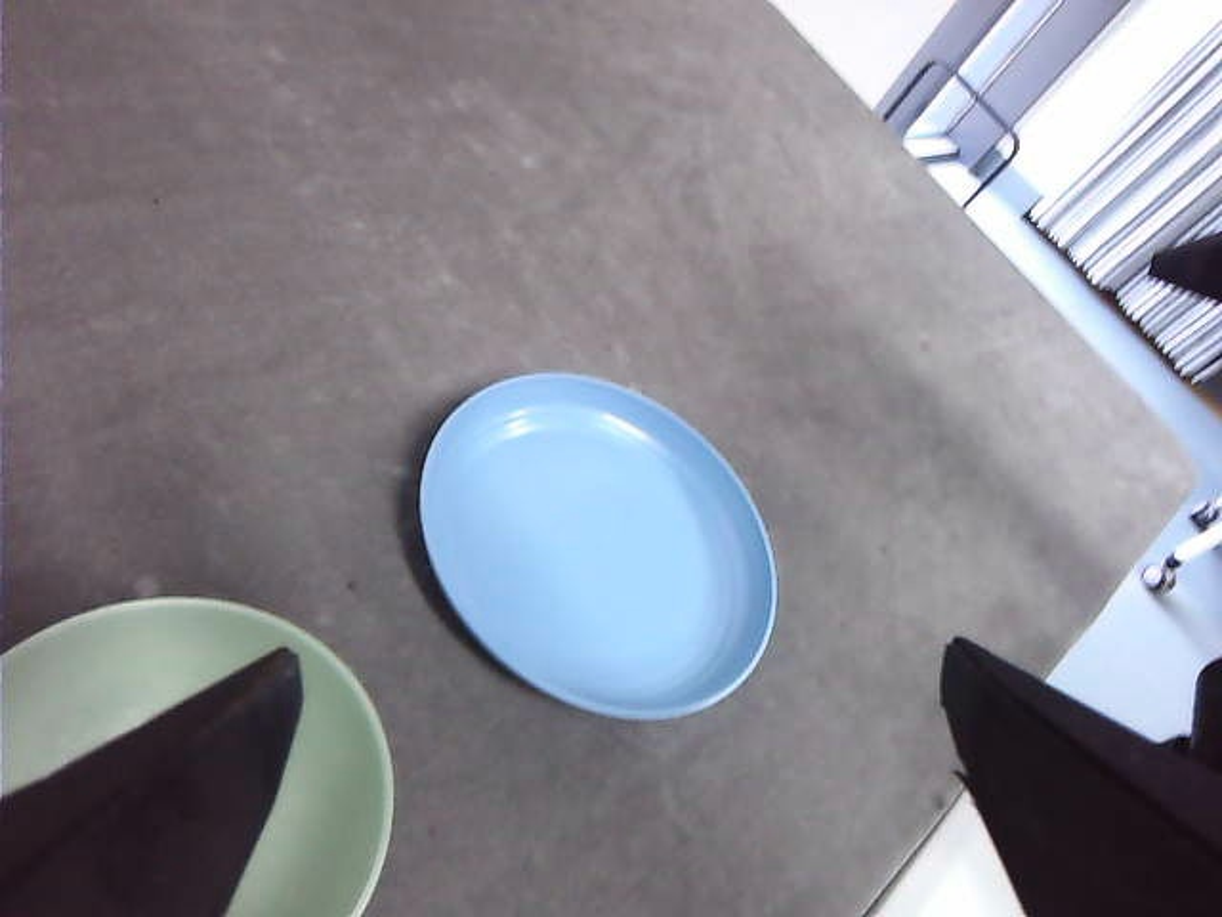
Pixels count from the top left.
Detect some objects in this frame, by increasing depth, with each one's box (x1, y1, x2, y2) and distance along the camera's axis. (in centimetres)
1. green plate: [0, 598, 393, 917]; 29.1 cm
2. blue plate: [420, 374, 777, 718]; 46.0 cm

